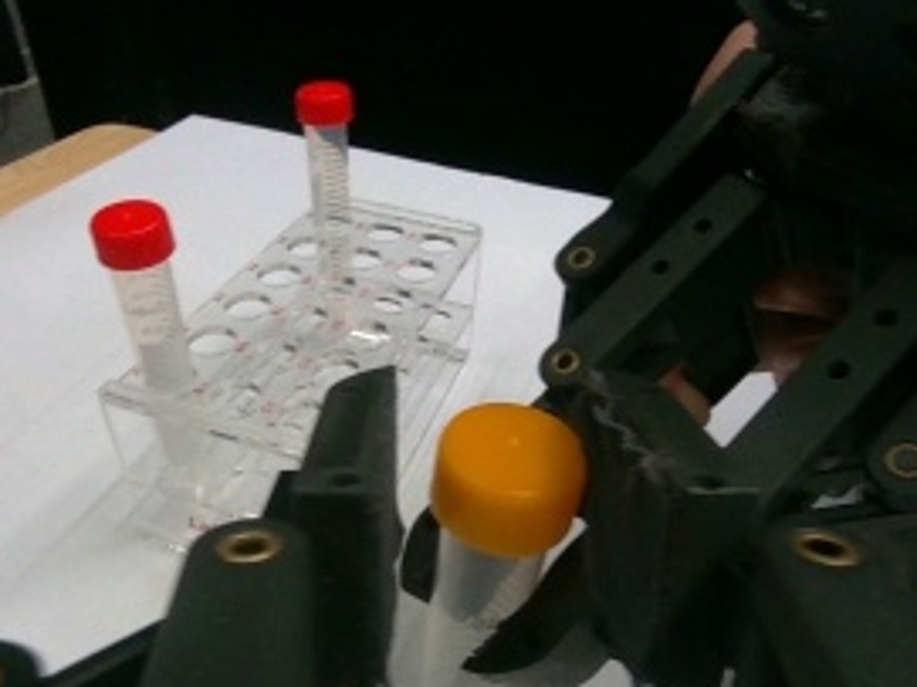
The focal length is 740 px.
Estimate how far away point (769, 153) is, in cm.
12.7
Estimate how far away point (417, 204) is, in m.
0.494
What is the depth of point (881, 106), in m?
0.116
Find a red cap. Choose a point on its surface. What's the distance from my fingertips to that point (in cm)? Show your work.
Where the fingertips would meet: pixel (485, 455), depth ≈ 11.4 cm
Red cap: pixel (130, 231), depth ≈ 19.6 cm
Forward = object depth - fingertip depth = 19.6 - 11.4 = 8.2 cm
Right of the fingertips ≈ -8.8 cm
Down from the fingertips ≈ -5.4 cm
Straight-line distance = sqrt(forward^2 + right^2 + down^2) = sqrt(8.2^2 + (-8.8)^2 + (-5.4)^2) = 13.2 cm
